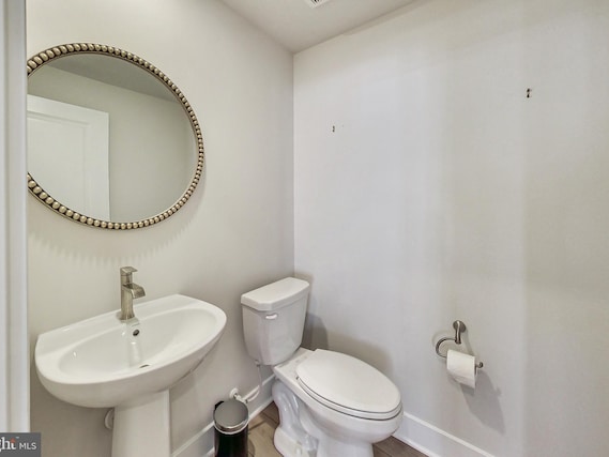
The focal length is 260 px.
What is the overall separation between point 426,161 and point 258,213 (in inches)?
37.7

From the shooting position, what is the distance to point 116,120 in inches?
39.9

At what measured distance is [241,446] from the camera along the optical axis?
4.00 feet

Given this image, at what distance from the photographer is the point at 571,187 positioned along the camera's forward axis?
100cm

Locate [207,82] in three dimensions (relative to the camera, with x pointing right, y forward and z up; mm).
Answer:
(-472, 1278, 707)

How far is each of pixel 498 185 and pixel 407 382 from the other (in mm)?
1102

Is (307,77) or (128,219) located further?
(307,77)

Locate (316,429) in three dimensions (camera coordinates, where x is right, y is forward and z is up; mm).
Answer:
(58, 1264, -975)

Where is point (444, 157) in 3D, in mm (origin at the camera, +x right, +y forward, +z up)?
(680, 1251, 342)

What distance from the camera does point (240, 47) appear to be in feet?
4.68

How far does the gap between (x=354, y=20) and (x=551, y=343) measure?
1.82 metres

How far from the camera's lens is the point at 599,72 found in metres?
0.94

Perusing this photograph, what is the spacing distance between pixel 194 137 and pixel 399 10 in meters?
1.24

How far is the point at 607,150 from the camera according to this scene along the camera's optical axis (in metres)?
0.94

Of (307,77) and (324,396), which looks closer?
(324,396)

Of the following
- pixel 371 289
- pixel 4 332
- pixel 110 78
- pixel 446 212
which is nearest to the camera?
pixel 4 332

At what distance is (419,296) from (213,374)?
3.70 feet

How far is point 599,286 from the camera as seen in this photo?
0.96m

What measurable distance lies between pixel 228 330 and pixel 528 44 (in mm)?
1890

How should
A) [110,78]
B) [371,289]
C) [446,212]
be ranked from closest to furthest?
[110,78]
[446,212]
[371,289]

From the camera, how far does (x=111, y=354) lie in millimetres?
912

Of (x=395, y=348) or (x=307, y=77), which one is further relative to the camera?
(x=307, y=77)

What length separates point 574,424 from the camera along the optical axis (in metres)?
1.02
